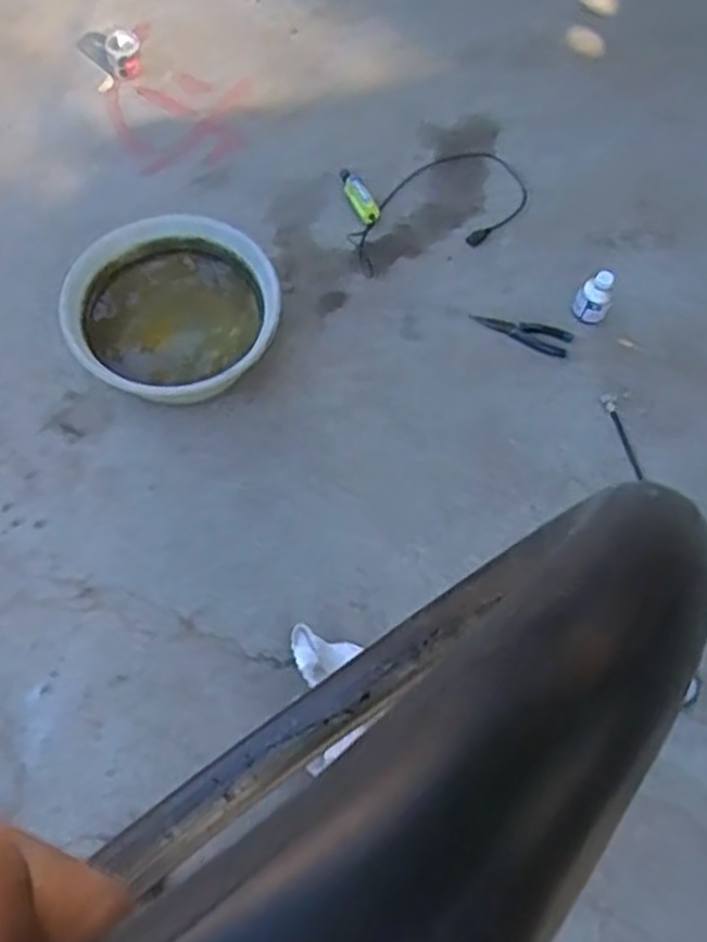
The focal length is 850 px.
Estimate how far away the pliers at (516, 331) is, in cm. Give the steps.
Edge pixels: (470, 316), (572, 341)
Physical span across the view ≈ 19.9 cm
Span in the image = √((572 - 470)² + (341 - 316)²) = 105 px
Depth = focal length · physical span / span in the image = 850 · 19.9 / 105 = 161.1 cm
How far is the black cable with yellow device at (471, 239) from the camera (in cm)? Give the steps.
Edge pixels: (350, 233), (526, 206)
Physical span across the view ≈ 35.3 cm
Span in the image = √((526 - 350)² + (233 - 206)²) = 178 px
Depth = focal length · physical span / span in the image = 850 · 35.3 / 178 = 168.6 cm
